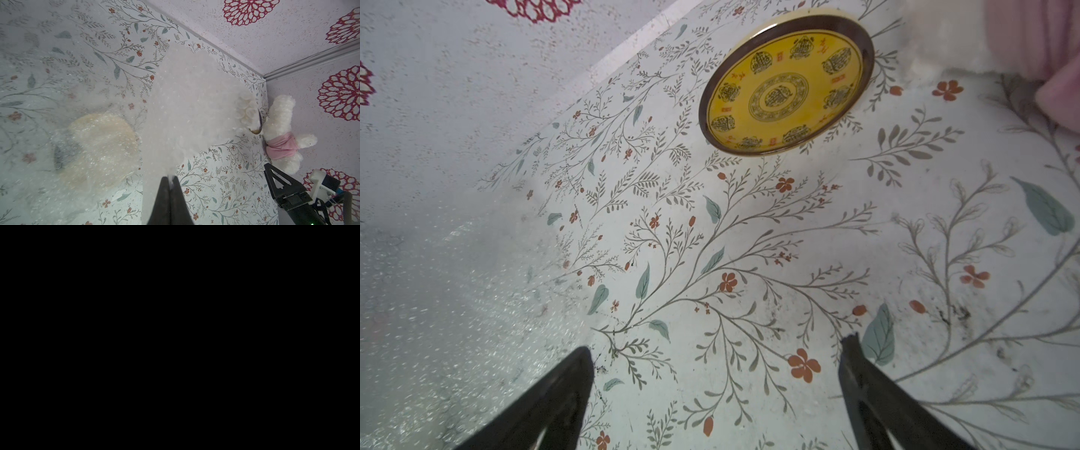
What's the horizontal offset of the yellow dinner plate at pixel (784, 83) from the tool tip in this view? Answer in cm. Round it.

6 centimetres to the right

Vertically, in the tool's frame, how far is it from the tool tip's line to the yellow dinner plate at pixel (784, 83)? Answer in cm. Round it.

9 centimetres up

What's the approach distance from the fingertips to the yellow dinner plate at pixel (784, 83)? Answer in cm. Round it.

18 centimetres

